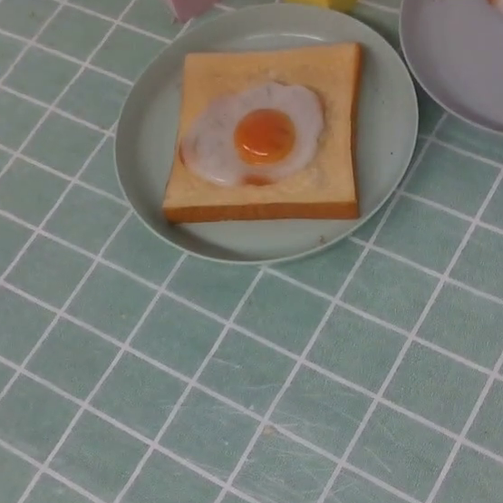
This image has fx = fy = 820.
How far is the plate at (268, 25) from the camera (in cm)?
52.2
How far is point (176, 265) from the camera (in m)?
0.500
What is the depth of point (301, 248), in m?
0.484
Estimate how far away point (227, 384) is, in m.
0.462
